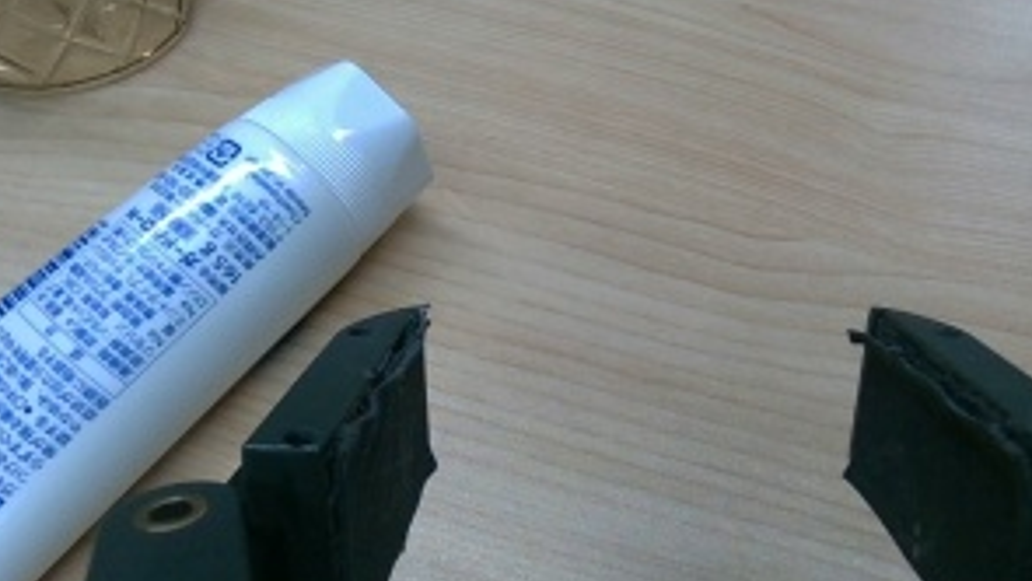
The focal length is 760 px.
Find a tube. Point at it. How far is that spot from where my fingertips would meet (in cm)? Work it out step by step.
Where the fingertips would meet: pixel (636, 355), depth ≈ 11.2 cm
Tube: pixel (8, 439), depth ≈ 12.6 cm
Forward = object depth - fingertip depth = 12.6 - 11.2 = 1.4 cm
Right of the fingertips ≈ -10.3 cm
Down from the fingertips ≈ 1.5 cm
Distance = √(forward² + right² + down²) = √(1.4² + (-10.3)² + 1.5²) = 10.5 cm
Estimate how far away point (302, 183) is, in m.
0.15
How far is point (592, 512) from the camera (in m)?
0.15
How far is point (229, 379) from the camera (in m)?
0.15
